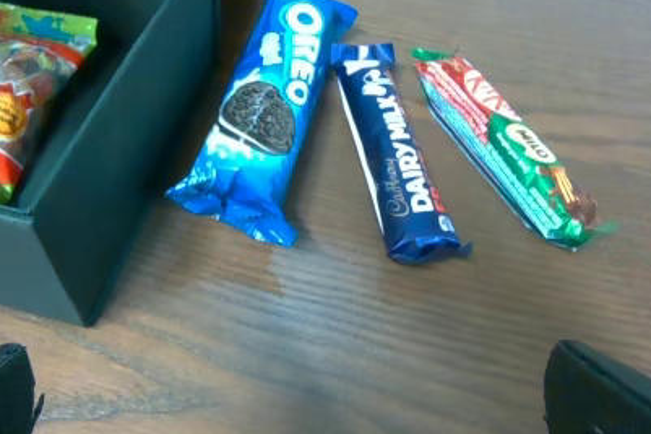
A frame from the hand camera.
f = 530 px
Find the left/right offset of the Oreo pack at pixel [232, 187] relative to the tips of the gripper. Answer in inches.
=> 0.8 inches to the left
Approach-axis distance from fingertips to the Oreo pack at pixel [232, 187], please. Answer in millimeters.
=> 129 millimeters
